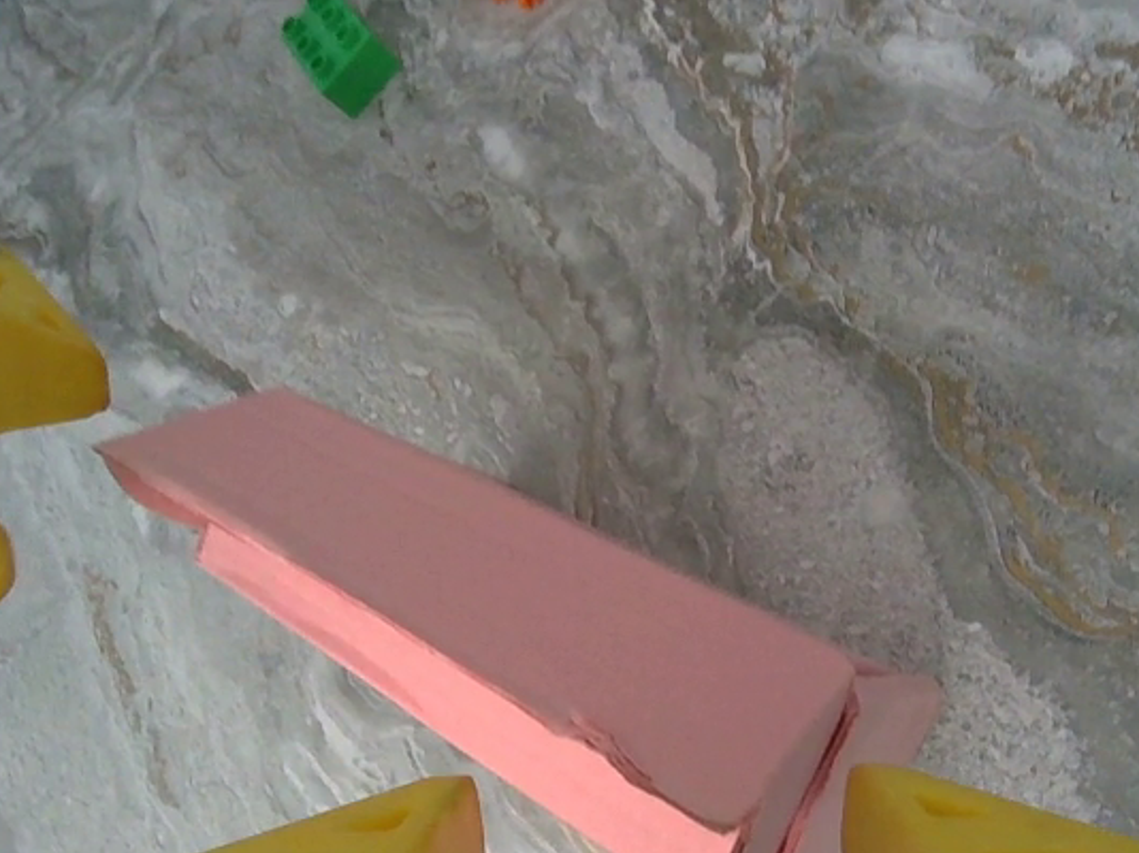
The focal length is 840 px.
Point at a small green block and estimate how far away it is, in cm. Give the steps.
Location: (344, 58)
Endpoints: (310, 76), (363, 23)
Size in the image = √((363 − 310)² + (76 − 23)²) = 75 px
True size ≈ 3.1 cm
Distance = focal length × true size ÷ size in the image = 840 × 3.1 ÷ 75 = 34.7 cm
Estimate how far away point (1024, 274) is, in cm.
22.6
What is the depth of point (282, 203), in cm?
36.7
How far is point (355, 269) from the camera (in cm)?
33.8
